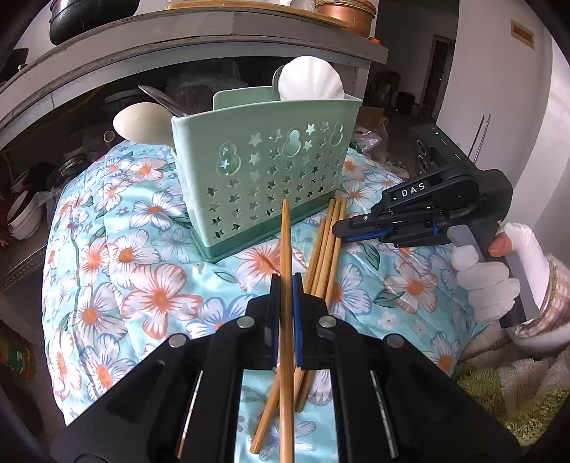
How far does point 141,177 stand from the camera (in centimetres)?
26.6

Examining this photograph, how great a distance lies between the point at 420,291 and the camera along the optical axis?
19.0 centimetres

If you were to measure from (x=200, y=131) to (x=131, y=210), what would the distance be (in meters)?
0.171

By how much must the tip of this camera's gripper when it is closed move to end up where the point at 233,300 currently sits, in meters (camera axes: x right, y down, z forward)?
(-0.044, 0.026, 0.041)

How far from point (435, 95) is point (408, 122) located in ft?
4.792

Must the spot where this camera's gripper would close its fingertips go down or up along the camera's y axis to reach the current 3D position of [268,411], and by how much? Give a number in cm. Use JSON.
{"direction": "down", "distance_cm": 8.8}

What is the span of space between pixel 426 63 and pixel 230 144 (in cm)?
498.2

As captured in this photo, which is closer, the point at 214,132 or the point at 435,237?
the point at 214,132

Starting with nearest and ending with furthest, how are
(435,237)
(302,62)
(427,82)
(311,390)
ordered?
(311,390), (302,62), (435,237), (427,82)

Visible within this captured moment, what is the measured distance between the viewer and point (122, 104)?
1.611 ft

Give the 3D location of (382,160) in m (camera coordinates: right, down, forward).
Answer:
(0.716, -0.489, 1.464)

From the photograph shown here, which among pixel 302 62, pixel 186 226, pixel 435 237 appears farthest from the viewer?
pixel 186 226

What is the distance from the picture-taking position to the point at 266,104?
13.4 cm

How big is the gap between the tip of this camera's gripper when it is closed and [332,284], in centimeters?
7.5

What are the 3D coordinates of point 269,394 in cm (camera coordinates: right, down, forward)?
(-1.2, 11.7, 11.9)

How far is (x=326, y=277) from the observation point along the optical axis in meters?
0.190

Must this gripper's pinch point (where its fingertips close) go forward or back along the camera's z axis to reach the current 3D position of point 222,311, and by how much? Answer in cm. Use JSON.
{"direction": "forward", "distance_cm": 3.1}

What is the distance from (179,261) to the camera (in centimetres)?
18.9

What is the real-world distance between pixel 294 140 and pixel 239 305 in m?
0.144

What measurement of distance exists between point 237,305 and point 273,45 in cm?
52.3

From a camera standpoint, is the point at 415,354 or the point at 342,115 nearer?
the point at 415,354

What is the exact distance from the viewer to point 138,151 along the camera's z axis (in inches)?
12.04

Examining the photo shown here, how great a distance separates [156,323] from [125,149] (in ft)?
1.103

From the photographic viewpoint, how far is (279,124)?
0.503 feet

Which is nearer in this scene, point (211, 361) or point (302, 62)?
point (211, 361)

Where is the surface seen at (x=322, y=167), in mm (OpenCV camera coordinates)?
(39, -63, 227)

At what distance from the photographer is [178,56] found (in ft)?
0.944
